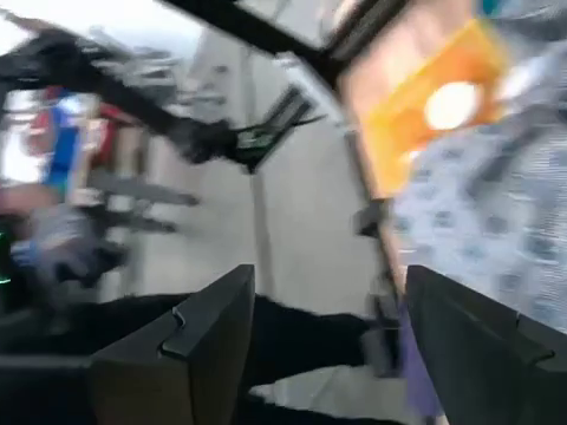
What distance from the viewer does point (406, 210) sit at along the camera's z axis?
272 millimetres

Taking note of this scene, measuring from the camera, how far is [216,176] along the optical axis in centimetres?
304.3

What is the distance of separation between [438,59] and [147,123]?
1.483ft

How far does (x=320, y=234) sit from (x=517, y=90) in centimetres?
161.0

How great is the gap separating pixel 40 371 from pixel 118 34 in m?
3.785

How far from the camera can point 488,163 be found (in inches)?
9.49

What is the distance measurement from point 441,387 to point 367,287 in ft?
4.853

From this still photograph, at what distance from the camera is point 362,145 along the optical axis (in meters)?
0.531

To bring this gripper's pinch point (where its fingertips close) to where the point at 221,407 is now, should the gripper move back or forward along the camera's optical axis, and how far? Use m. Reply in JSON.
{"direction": "back", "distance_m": 0.031}

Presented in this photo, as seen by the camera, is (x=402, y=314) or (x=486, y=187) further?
(x=402, y=314)

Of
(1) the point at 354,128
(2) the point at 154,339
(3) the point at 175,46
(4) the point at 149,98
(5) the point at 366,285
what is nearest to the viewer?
(2) the point at 154,339

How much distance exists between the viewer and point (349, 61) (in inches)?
23.51

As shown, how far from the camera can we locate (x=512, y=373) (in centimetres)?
6.1

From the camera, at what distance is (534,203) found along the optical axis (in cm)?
20.7

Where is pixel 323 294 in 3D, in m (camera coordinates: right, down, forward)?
(0.178, 0.366, 1.717)

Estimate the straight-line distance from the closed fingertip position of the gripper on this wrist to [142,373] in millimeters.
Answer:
69

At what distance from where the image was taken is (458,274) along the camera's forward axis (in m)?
0.234

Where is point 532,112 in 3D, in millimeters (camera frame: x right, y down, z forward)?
(147, -59, 223)

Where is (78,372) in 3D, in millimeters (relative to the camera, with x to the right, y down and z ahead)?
(-19, 15, 36)

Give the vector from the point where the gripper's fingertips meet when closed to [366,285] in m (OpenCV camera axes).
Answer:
(0.317, 0.269, 1.412)

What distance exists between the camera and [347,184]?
1.741m

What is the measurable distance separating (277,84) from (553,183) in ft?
8.020

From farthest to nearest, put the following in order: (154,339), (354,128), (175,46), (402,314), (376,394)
(175,46)
(376,394)
(354,128)
(402,314)
(154,339)

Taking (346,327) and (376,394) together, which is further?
(376,394)

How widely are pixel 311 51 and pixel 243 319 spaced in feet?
1.820

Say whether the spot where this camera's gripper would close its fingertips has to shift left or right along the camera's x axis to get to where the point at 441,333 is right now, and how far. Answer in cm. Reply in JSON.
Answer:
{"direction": "right", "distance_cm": 2.1}

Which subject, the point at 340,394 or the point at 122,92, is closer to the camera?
the point at 122,92
